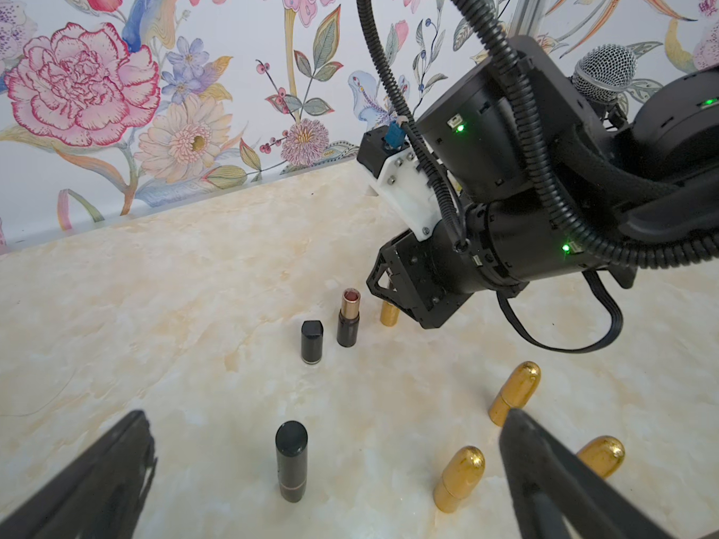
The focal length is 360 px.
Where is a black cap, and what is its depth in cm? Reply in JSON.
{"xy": [313, 326], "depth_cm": 32.7}
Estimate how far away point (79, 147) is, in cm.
45.0
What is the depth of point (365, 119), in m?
0.660
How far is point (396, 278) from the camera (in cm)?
26.2
